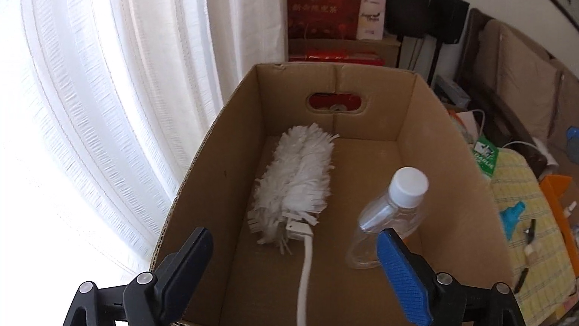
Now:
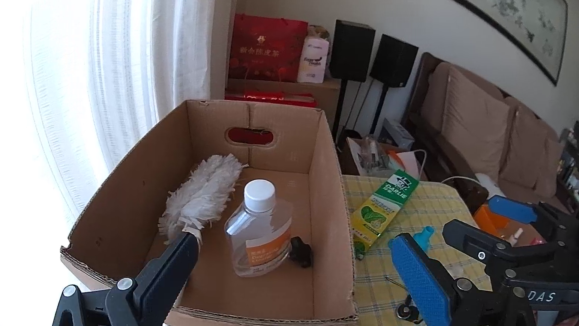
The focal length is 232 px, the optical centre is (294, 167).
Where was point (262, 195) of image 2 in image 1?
[416, 189]
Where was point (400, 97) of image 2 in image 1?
[452, 54]
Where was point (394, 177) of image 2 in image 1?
[479, 145]
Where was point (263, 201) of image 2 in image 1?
[418, 196]
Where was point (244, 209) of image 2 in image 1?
[387, 202]
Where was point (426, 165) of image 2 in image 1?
[484, 127]
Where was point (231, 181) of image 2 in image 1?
[328, 157]
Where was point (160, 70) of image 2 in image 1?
[216, 33]
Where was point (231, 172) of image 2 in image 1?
[326, 145]
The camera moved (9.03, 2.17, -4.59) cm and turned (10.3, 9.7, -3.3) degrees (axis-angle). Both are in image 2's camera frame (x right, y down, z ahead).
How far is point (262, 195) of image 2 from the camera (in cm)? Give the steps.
Match in image 1: (416, 189)
Lens distortion: too large to triangulate
Depth ≈ 20.8 cm
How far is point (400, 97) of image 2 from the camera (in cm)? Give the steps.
Match in image 1: (452, 54)
Lens distortion: too large to triangulate
Depth ≈ 114.7 cm
